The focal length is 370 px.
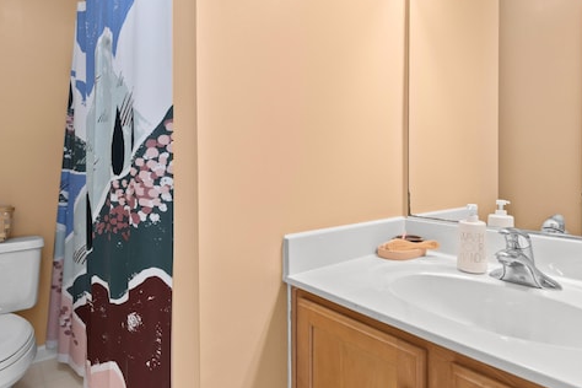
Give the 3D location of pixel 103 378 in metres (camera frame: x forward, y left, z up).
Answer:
(1.52, 0.78, -0.76)

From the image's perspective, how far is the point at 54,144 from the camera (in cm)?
212

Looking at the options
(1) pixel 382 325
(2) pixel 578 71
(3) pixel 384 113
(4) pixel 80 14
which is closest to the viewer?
(1) pixel 382 325

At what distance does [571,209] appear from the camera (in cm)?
112

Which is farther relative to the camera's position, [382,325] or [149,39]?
[149,39]

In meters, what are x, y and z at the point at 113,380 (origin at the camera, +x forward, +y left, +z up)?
(1.43, 0.70, -0.72)

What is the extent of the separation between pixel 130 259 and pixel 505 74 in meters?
1.39

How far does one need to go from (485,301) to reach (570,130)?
21.1 inches

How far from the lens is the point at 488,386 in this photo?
0.71 metres

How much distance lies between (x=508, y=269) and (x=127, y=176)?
1230mm

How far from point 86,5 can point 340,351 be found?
198cm

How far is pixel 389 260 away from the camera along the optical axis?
1.29m

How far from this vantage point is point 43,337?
217cm

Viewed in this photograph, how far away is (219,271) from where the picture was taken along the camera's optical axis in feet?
3.22

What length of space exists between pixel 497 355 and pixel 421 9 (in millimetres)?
1203

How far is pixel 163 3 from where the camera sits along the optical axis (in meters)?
1.08

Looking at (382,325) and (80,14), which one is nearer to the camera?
(382,325)

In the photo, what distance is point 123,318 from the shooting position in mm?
1353

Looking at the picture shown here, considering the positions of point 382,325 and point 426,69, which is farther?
point 426,69

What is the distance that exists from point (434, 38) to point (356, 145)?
52cm

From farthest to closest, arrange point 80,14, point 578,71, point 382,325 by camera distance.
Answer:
point 80,14
point 578,71
point 382,325

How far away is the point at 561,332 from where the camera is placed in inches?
37.4

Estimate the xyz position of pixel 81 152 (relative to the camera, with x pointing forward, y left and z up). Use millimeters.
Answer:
(1941, 1161, 228)
